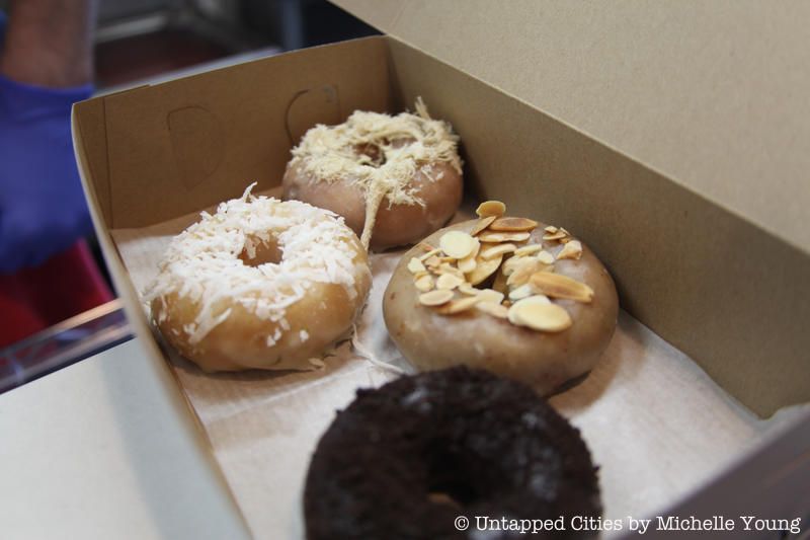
The glazed donut at (502,301) measures 9 centimetres across.
In the real world, the longest dimension of the chocolate glazed donut at (448,462) is about 9 centimetres.
The true width of the coconut topped donut at (259,286) is 8 centimetres.
